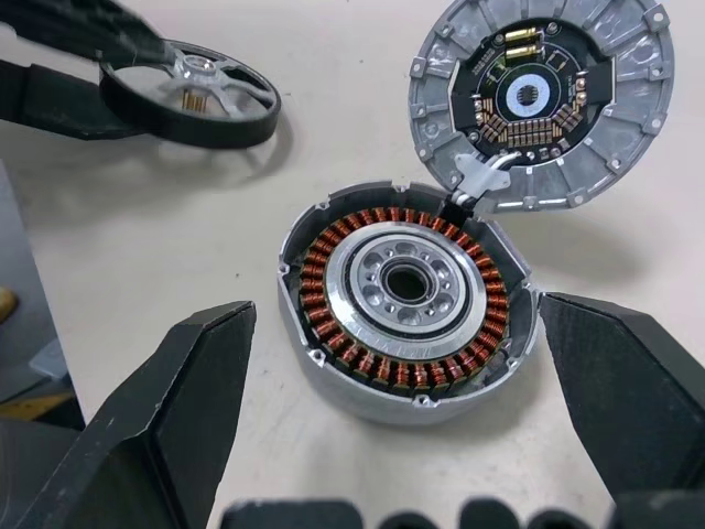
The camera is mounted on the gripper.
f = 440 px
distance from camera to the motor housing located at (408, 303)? The depth is 15.1 centimeters.
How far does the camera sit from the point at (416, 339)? Looks like 14.3 centimeters.
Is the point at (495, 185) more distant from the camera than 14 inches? No
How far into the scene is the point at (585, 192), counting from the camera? Approximately 15.8 centimeters.
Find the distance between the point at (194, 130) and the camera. Approximately 18.8 centimeters.
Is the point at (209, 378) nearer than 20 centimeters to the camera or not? Yes
